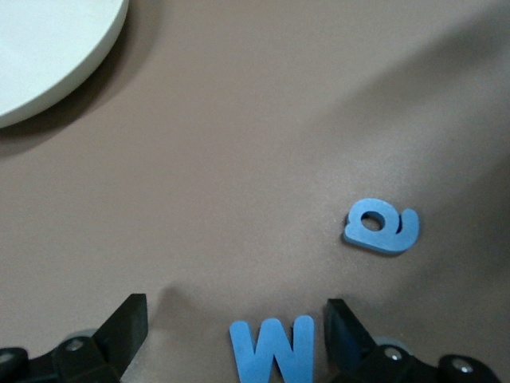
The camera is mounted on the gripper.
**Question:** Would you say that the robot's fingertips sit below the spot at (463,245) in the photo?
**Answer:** Yes

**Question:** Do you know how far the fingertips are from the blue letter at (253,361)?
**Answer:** About 3.1 centimeters

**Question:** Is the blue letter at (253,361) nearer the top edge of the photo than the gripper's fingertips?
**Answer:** No

